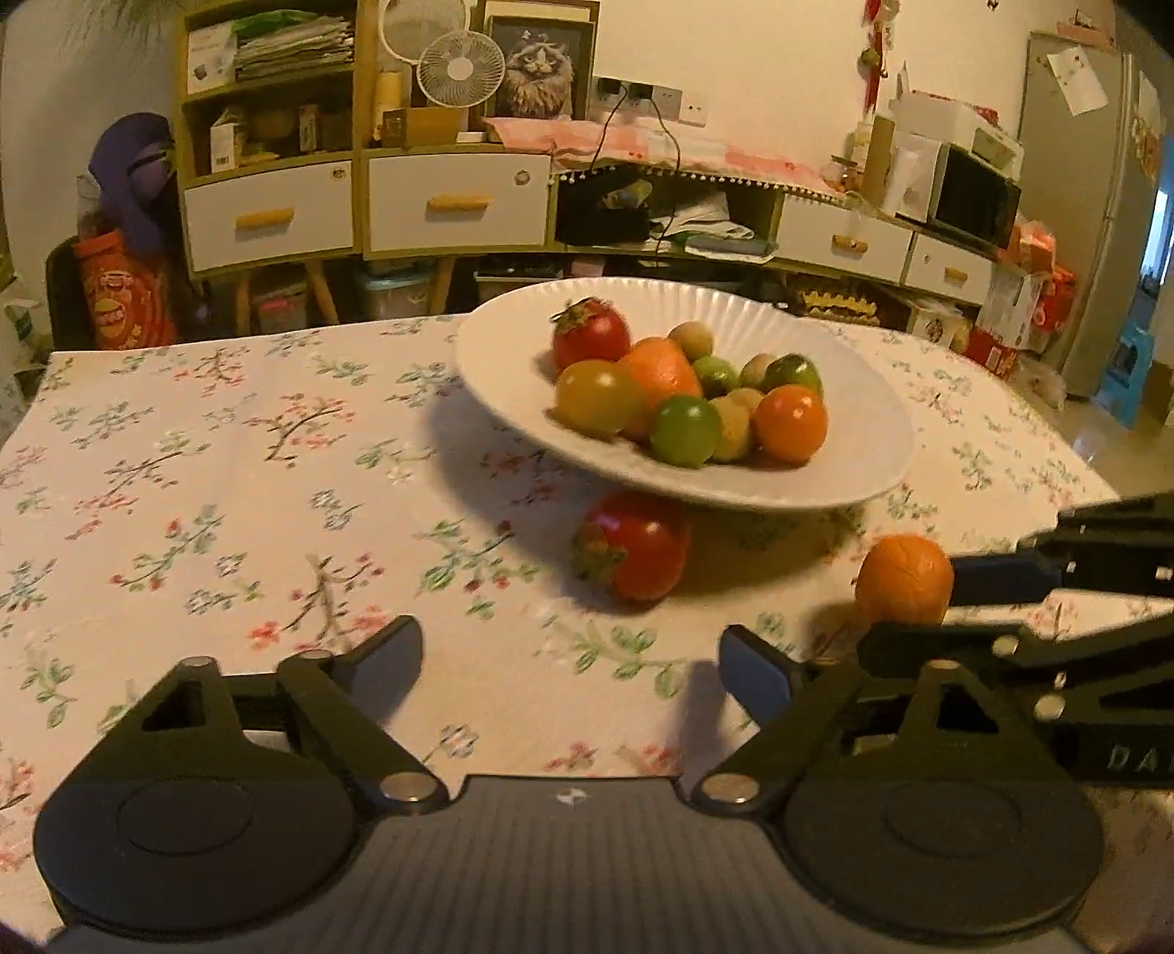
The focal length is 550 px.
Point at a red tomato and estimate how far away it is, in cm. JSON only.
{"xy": [633, 545], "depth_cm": 16.2}
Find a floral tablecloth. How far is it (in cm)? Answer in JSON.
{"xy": [221, 470], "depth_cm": 20.3}
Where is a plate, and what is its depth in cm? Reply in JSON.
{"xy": [866, 412], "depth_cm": 22.9}
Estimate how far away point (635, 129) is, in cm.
99.0
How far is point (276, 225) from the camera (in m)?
0.859
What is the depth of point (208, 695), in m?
0.073
